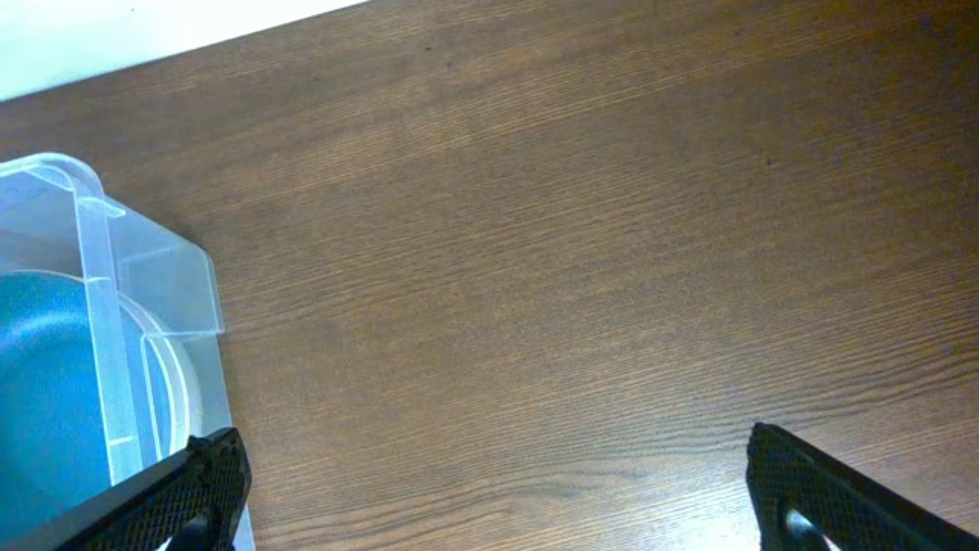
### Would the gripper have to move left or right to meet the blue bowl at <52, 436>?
Left.

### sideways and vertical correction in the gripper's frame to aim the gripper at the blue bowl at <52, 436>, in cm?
29.9 centimeters left; 17.2 centimeters down.

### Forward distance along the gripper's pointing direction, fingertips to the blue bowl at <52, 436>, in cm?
18.7 centimeters.

